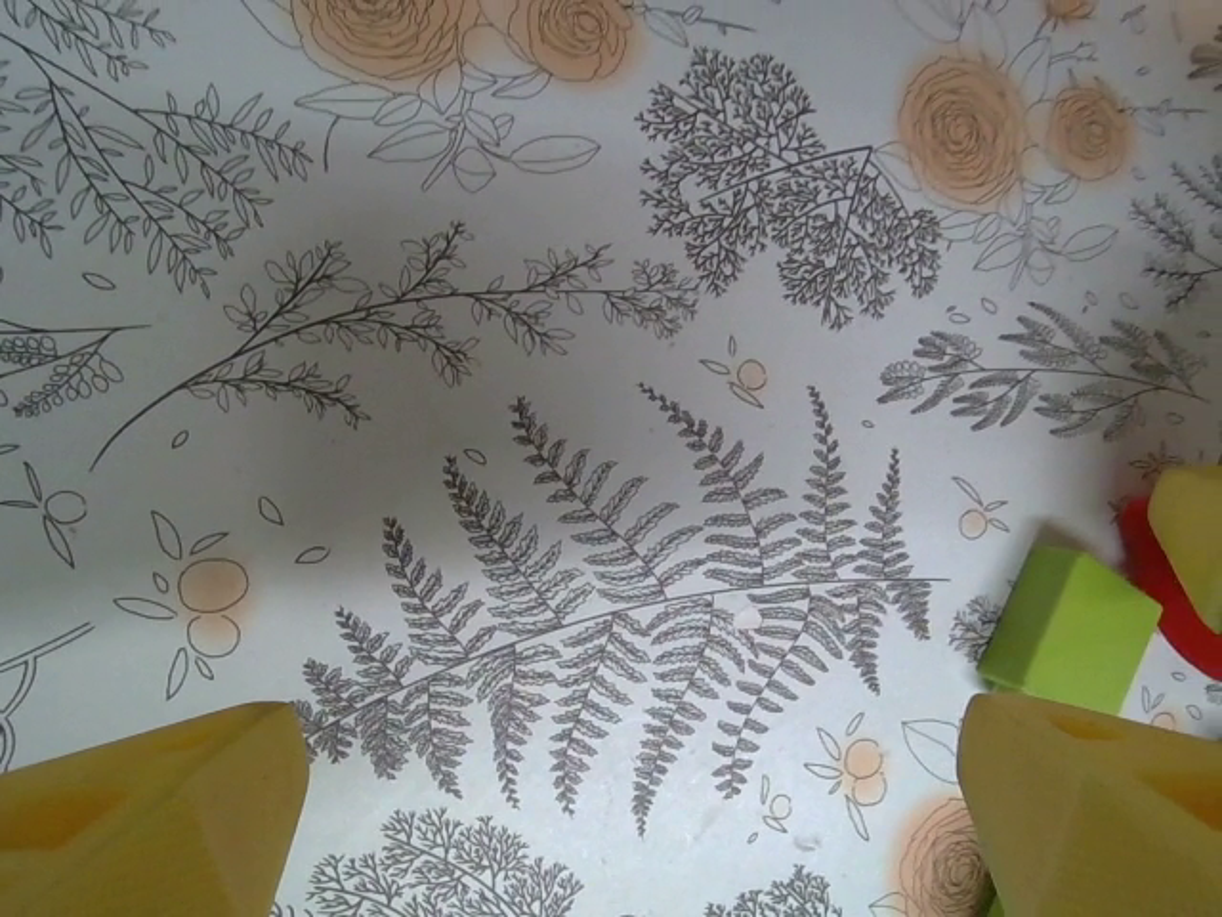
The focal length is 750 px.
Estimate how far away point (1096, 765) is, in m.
0.070
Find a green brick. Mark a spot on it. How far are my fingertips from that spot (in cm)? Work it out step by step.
Where the fingertips would meet: pixel (631, 732), depth: about 9.4 cm
Green brick: pixel (1075, 629), depth: about 18.4 cm
Forward = object depth - fingertip depth = 18.4 - 9.4 = 9.0 cm
Right of the fingertips: about 11.3 cm
Down from the fingertips: about 0.8 cm
Straight-line distance = sqrt(forward^2 + right^2 + down^2) = sqrt(9.0^2 + 11.3^2 + 0.8^2) = 14.5 cm
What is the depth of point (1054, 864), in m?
0.075
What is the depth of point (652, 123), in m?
0.173
